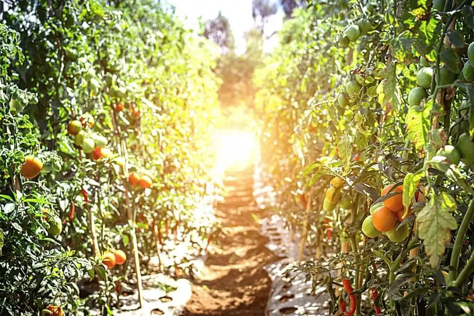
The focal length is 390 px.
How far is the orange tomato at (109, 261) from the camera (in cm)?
180.3
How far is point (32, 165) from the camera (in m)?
1.281
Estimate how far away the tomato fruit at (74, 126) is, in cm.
159.4
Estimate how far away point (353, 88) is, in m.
1.058
